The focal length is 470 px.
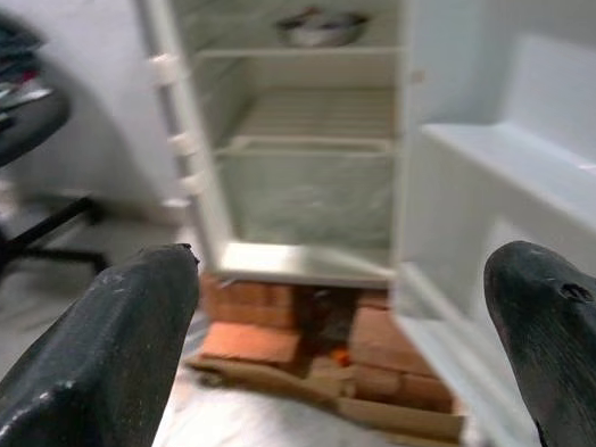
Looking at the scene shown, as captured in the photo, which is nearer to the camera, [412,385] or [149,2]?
[149,2]

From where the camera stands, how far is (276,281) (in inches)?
35.82

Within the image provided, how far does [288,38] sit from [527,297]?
2.420 ft

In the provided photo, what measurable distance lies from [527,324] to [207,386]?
3.202 feet

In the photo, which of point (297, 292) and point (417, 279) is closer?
point (417, 279)

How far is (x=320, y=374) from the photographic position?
967 mm

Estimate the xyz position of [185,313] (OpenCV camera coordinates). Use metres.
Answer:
(-0.023, 0.018, 0.096)

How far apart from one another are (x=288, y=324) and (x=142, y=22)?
2.054 ft

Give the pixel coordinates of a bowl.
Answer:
[319, 25]

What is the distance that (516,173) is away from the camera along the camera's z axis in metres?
0.427

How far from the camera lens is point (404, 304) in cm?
70.5

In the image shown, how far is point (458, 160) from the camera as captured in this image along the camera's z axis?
504 mm

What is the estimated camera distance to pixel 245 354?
958 mm

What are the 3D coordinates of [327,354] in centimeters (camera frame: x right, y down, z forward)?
(6.3, 28.6, 100.3)

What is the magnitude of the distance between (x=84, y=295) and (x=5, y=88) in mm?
1235

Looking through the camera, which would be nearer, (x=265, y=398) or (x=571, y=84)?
(x=571, y=84)

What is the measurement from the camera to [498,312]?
3.71 inches

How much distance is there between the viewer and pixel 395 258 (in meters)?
0.692
